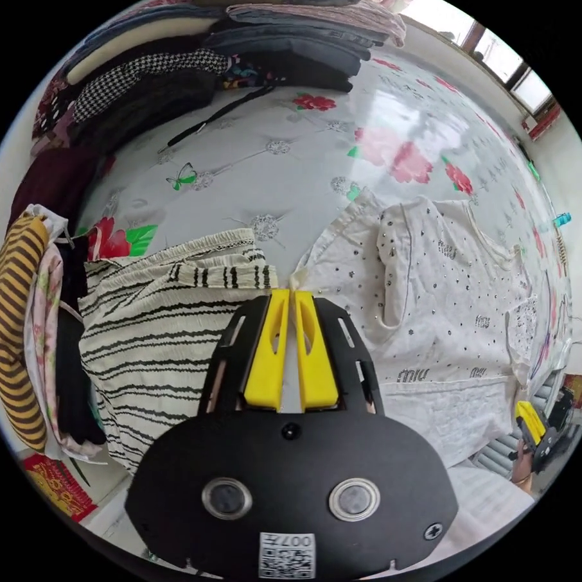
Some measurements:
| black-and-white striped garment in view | true |
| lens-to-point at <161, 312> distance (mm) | 162 |
